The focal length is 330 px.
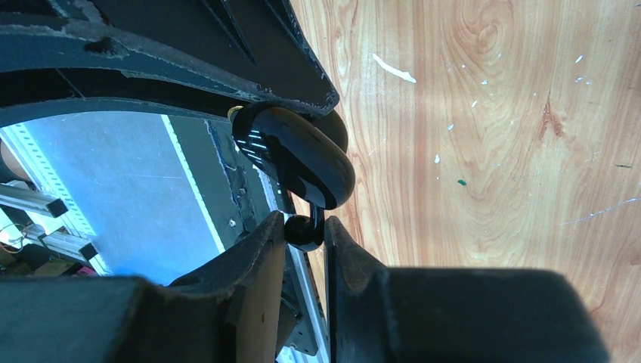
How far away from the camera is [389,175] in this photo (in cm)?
26.0

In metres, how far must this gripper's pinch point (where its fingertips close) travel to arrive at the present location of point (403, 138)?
0.12

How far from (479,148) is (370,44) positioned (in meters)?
0.10

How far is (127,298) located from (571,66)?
0.731 ft

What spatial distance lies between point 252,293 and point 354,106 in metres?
0.19

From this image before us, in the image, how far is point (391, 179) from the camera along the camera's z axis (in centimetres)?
26.1

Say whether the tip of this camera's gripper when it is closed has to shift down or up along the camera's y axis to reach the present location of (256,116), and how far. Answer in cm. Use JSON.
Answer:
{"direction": "up", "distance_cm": 3.9}

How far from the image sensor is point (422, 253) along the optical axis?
28.6 cm

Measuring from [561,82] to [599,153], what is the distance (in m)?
0.05

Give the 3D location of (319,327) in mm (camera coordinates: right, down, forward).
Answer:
(3, 198, 434)

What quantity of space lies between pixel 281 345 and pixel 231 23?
1.231ft

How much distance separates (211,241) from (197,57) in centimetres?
37.6

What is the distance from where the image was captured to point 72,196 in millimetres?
567

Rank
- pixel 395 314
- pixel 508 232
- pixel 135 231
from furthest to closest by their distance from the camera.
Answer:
pixel 135 231, pixel 508 232, pixel 395 314

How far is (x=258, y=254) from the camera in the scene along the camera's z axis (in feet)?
0.31

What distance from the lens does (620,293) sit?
0.23 m

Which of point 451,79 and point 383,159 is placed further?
point 383,159

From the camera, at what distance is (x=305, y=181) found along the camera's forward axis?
4.44 inches

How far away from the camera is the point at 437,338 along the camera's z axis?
30mm

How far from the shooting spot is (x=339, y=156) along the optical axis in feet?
0.37

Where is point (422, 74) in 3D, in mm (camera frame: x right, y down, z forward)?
(68, -68, 209)

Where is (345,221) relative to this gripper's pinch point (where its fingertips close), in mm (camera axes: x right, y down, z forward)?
(33, 22, 158)

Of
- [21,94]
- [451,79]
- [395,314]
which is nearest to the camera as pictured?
[395,314]

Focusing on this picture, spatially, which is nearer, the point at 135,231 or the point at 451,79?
the point at 451,79

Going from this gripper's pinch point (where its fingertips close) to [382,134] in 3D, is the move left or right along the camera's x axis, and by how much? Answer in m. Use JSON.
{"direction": "right", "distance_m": 0.055}

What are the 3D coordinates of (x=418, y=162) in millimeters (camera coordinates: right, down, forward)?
(76, -13, 243)

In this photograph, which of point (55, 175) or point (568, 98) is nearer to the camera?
point (568, 98)
